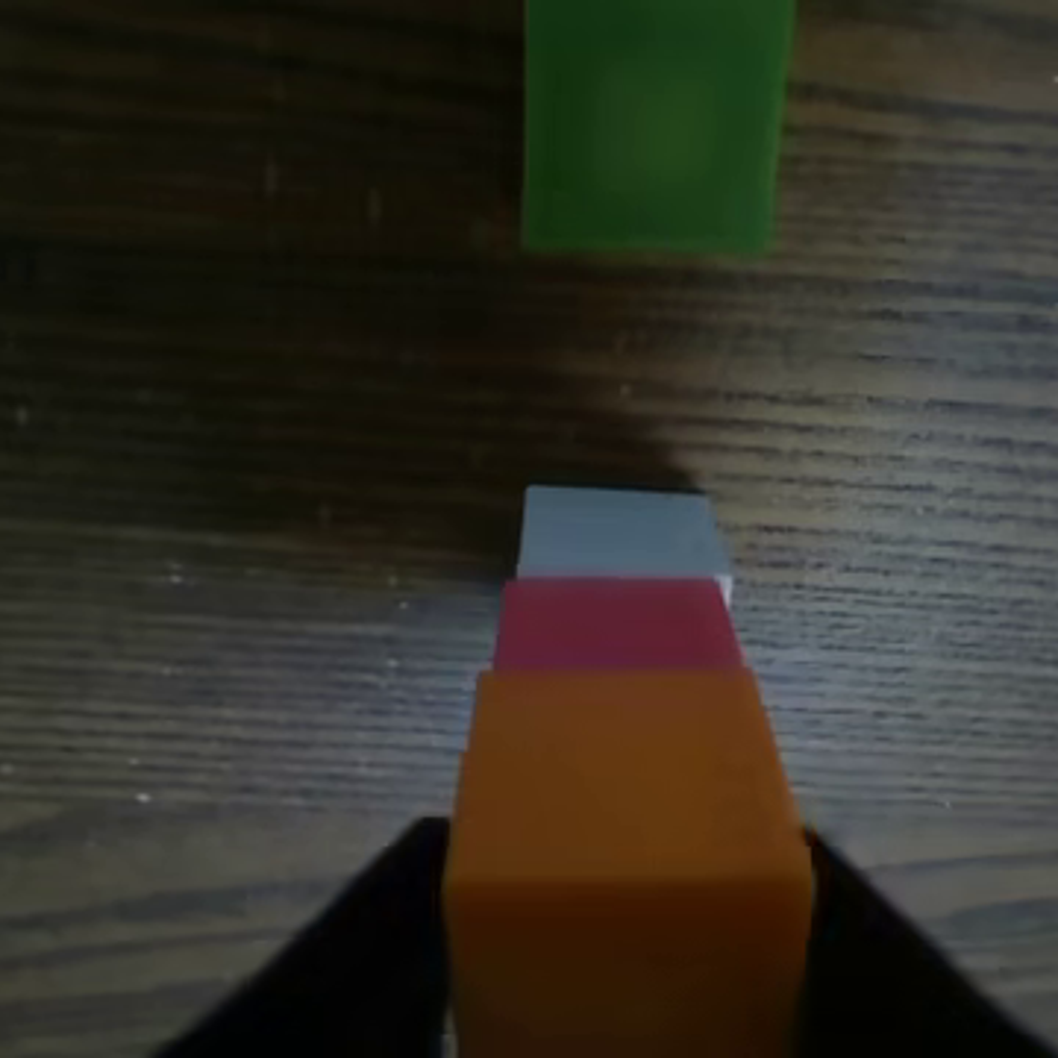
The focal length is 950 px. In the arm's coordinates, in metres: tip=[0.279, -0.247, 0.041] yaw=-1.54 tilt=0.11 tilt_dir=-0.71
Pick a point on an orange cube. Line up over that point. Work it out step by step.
Orange cube: at (627, 856)
Spot straight below the gripper: (588, 639)
Gap right in the picture ≈ 0.000 m
Gap up in the picture ≈ 0.022 m, after correcting for the viewing angle (in raw pixels, the point is below the landing spot)
Picture right, in the arm's axes = (cos(yaw), sin(yaw)) = (cos(-1.54), sin(-1.54)) = (0.031, -1.000)
Picture up, in the arm's axes = (-sin(yaw), cos(yaw)) = (1.000, 0.031)
Move = gap right · picture right + gap up · picture up = 0.000 · (0.031, -1.000) + 0.022 · (1.000, 0.031) = (0.022, 0.001) m
New position = tip + move = (0.279, -0.247) + (0.022, 0.001) = (0.301, -0.246) m
Distance to move = √(0.022² + 0.001²) = 0.022 m
Lined up before moving (within 0.02 m)? 0.022 ≥ 0.02, so no
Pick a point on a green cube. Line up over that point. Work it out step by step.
Green cube: at (653, 72)
Spot straight below the gripper: (588, 639)
Gap right in the picture ≈ 0.004 m
Gap up in the picture ≈ 0.077 m
Picture right, in the arm's axes = (cos(yaw), sin(yaw)) = (cos(-1.54), sin(-1.54)) = (0.031, -1.000)
Picture up, in the arm's axes = (-sin(yaw), cos(yaw)) = (1.000, 0.031)
Move = gap right · picture right + gap up · picture up = 0.004 · (0.031, -1.000) + 0.077 · (1.000, 0.031) = (0.077, -0.002) m
New position = tip + move = (0.279, -0.247) + (0.077, -0.002) = (0.356, -0.249) m
Distance to move = √(0.077² + (-0.002)²) = 0.077 m
Lined up before moving (within 0.02 m)? 0.077 ≥ 0.02, so no
